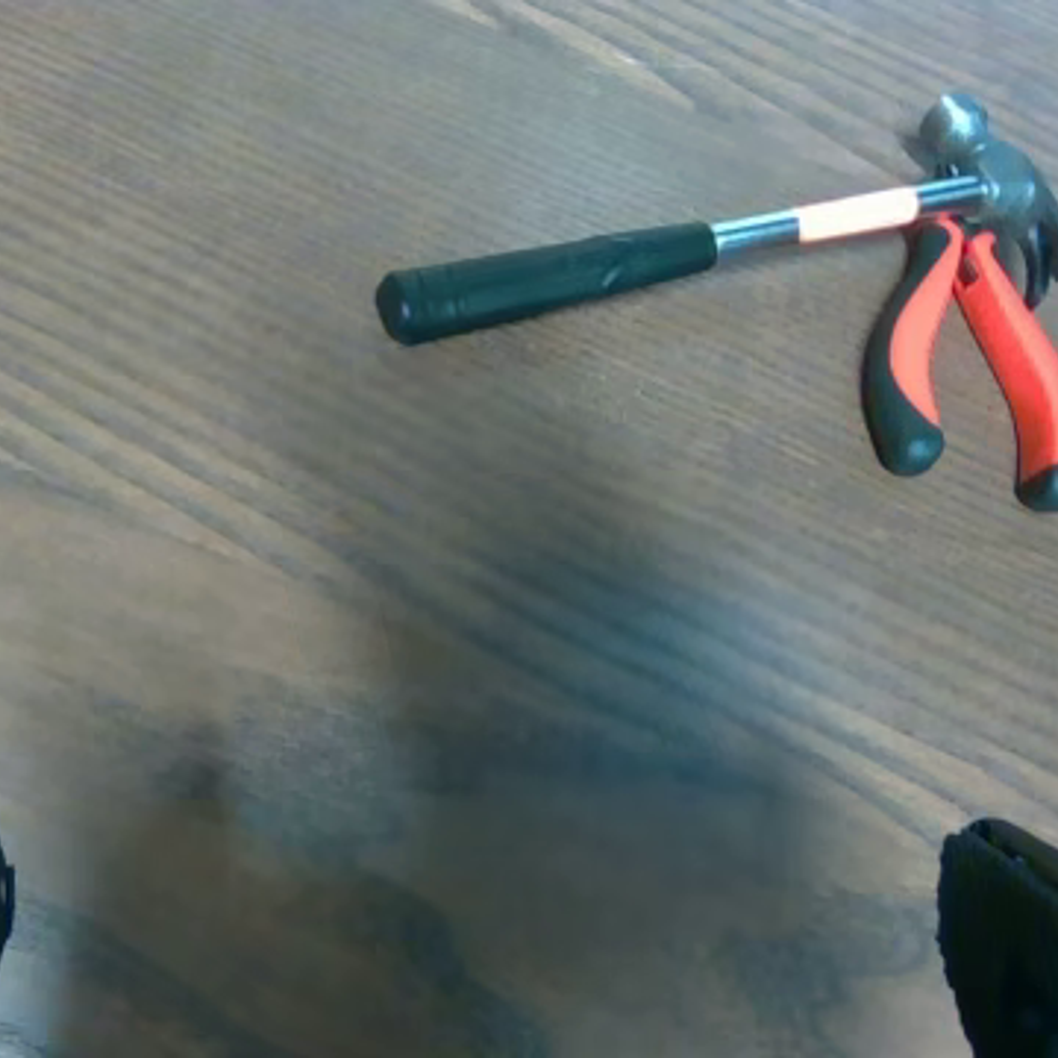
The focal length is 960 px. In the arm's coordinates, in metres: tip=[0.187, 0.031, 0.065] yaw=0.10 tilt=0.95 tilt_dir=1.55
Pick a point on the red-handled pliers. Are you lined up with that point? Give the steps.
Red-handled pliers: at (956, 265)
Where the gripper would land, going straight down: (392, 935)
Error right in the picture ≈ 0.138 m
Error up in the picture ≈ 0.165 m
Picture right, in the arm's axes = (cos(yaw), sin(yaw)) = (cos(0.10), sin(0.10)) = (0.995, 0.100)
Picture up, in the arm's axes = (-sin(yaw), cos(yaw)) = (-0.100, 0.995)
Move = error right · picture right + error up · picture up = 0.138 · (0.995, 0.100) + 0.165 · (-0.100, 0.995) = (0.121, 0.178) m
Goal = tip + move = (0.187, 0.031) + (0.121, 0.178) = (0.308, 0.209) m
Length of the move = √(0.121² + 0.178²) = 0.215 m
Lined up (within 0.02 m)? 0.215 ≥ 0.02, so no
